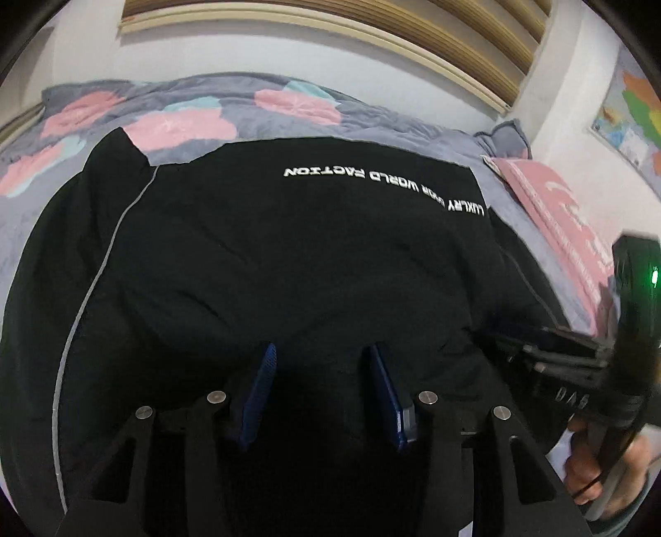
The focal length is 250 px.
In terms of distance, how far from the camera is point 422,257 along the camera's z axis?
0.150m

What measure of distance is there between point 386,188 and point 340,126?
43.6 centimetres

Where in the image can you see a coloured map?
(632, 120)

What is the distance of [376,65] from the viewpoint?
0.546 metres

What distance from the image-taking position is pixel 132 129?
27.6cm

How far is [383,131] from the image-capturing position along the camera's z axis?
53.1 cm

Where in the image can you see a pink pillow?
(554, 215)

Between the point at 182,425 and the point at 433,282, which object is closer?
the point at 182,425

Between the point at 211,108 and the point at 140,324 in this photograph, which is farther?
the point at 211,108

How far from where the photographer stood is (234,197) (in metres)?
0.142

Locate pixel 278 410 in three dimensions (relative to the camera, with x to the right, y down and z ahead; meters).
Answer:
(-0.020, 0.055, 0.099)

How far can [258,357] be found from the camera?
0.097m

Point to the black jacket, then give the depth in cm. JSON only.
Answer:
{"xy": [289, 256], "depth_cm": 13.2}

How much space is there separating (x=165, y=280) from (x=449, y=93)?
975 millimetres

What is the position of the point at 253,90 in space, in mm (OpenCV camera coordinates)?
(-177, -469, 475)

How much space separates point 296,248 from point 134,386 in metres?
0.109

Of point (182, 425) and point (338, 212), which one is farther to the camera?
point (338, 212)

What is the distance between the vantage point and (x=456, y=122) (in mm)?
725

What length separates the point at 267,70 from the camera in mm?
518

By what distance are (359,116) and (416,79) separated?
1.006 ft
